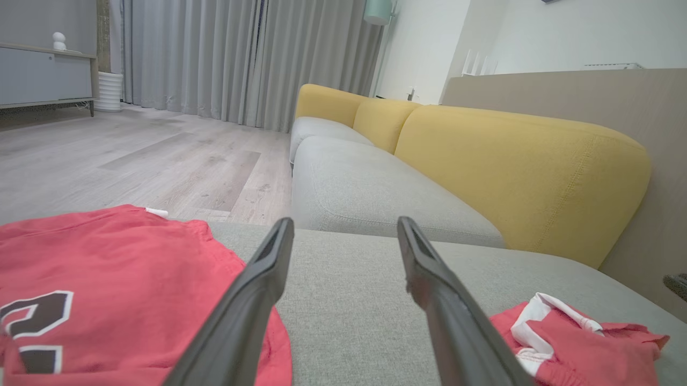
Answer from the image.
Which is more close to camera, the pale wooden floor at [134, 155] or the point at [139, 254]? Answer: the point at [139, 254]
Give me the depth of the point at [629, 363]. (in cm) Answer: approx. 22.0 cm
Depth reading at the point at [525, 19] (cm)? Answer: approx. 149.4 cm
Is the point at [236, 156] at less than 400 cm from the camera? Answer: yes
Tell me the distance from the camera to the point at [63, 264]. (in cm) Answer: approx. 20.4 cm
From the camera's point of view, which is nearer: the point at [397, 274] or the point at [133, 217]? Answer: the point at [133, 217]
